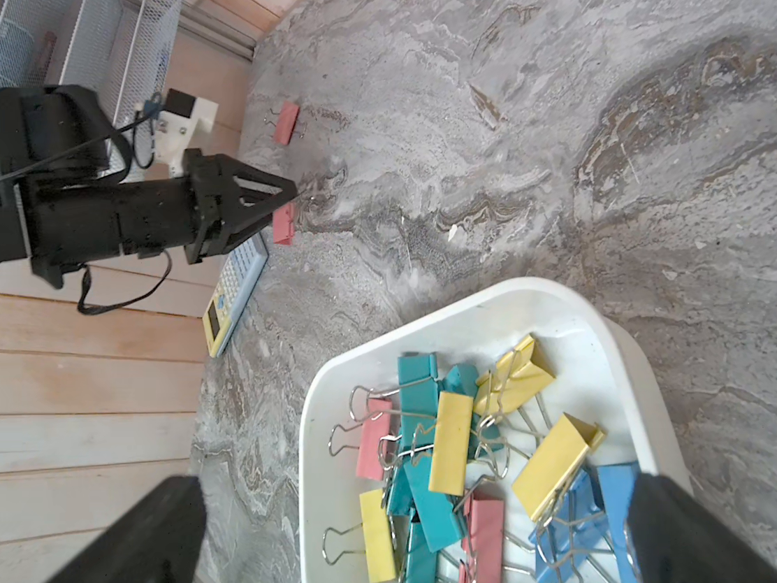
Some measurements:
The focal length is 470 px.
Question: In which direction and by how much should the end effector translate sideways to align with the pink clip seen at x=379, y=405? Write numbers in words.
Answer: three centimetres left

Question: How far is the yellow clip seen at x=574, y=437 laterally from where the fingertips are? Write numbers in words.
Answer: eight centimetres right

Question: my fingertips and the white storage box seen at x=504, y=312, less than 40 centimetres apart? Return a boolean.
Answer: true

